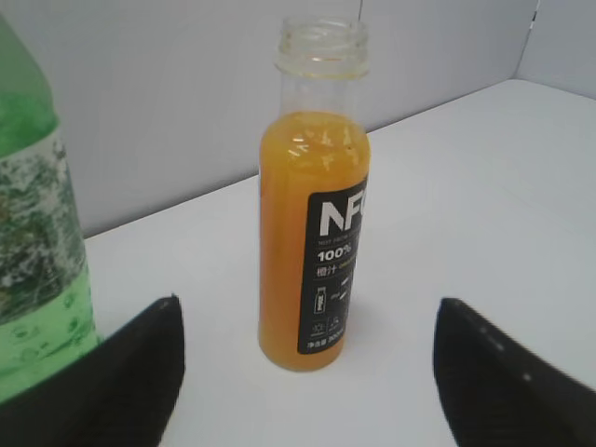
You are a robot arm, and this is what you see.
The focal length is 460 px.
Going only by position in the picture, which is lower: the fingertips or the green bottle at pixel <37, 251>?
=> The fingertips.
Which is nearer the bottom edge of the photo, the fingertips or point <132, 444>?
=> Point <132, 444>.
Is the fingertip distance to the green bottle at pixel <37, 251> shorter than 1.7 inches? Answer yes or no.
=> No.
